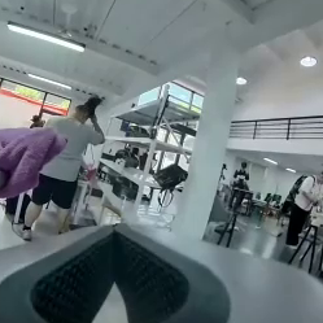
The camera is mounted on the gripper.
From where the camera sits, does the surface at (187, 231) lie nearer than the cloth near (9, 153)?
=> No.
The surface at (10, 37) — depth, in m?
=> 2.505m from the camera.
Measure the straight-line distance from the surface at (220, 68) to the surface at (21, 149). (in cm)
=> The distance is about 210.5cm.
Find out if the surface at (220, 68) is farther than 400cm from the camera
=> No.
